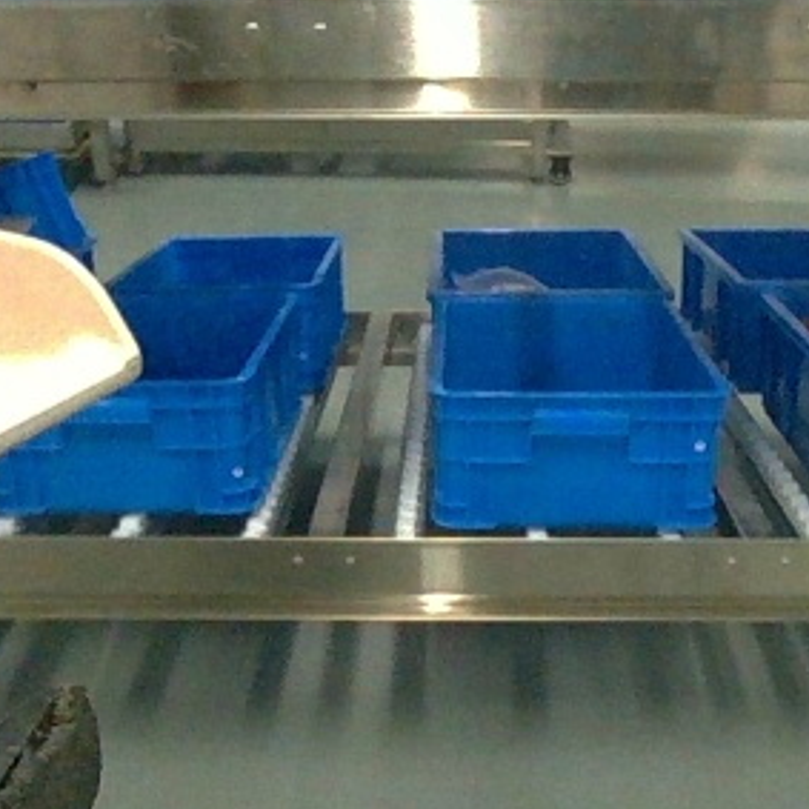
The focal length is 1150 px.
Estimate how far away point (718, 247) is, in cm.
201.7
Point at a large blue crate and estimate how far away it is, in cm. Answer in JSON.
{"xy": [598, 450], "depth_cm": 124.3}
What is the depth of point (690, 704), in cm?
151.8
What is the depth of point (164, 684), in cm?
153.9
